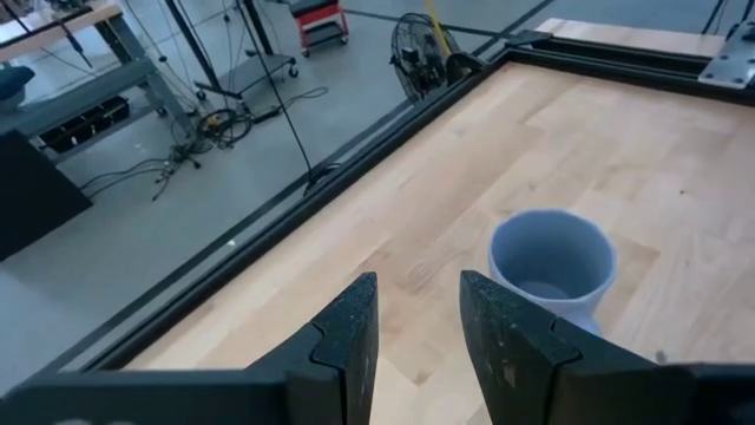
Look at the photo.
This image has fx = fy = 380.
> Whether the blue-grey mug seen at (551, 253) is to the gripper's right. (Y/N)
Y
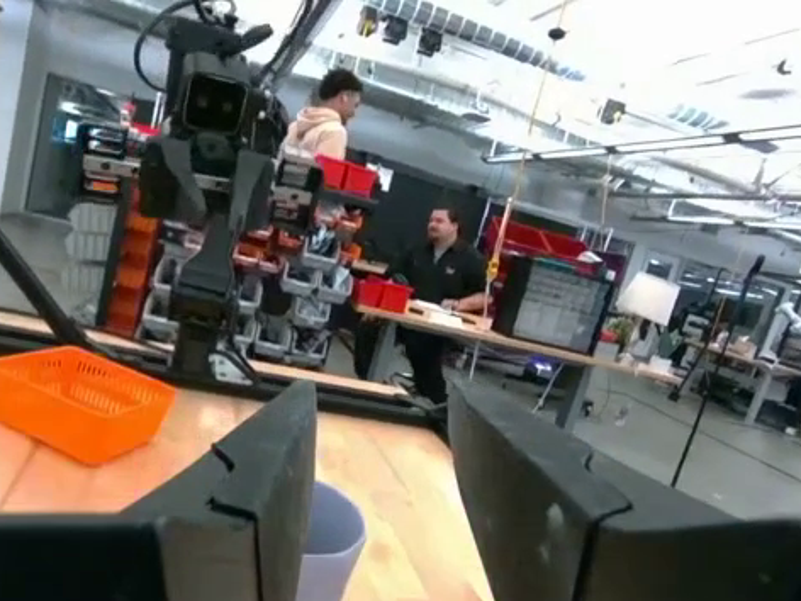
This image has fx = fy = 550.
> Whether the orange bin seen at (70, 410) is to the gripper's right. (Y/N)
N
